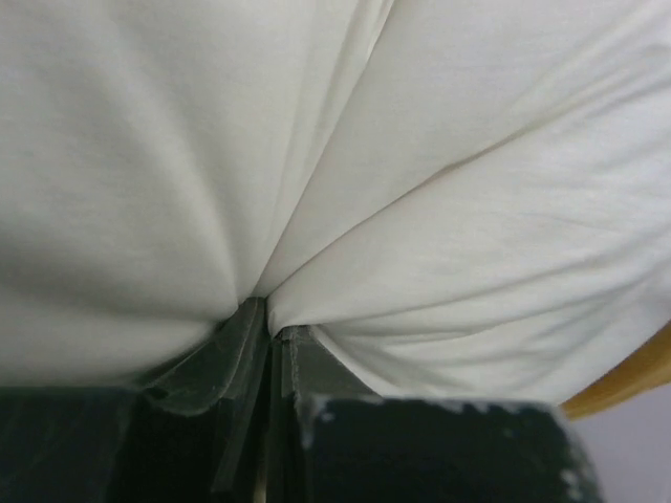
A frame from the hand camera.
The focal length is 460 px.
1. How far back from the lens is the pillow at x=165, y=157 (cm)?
I'd estimate 11.2 centimeters.
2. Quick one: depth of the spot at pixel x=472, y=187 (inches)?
The spot at pixel x=472, y=187 sits about 5.7 inches away.
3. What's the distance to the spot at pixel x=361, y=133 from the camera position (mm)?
About 131 millimeters.
